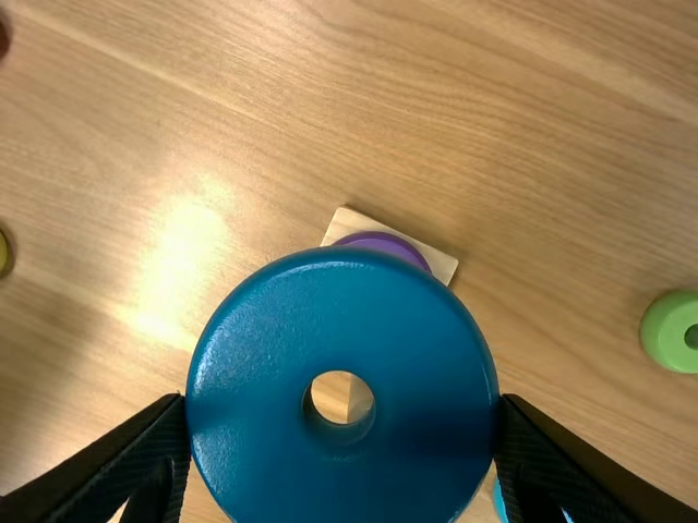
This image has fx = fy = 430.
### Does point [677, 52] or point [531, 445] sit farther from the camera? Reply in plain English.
Of point [677, 52] and point [531, 445], the camera is farther from point [677, 52].

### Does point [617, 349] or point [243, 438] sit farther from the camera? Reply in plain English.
Of point [617, 349] and point [243, 438], the camera is farther from point [617, 349].

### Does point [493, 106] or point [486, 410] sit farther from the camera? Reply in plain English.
Of point [493, 106] and point [486, 410], the camera is farther from point [493, 106].

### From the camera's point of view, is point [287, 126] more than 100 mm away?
Yes.

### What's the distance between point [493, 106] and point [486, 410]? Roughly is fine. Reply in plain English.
distance from point [493, 106] to point [486, 410] is roughly 235 mm

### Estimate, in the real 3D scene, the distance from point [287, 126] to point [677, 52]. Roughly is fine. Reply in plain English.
Measured point to point, point [287, 126] and point [677, 52] are 247 mm apart.

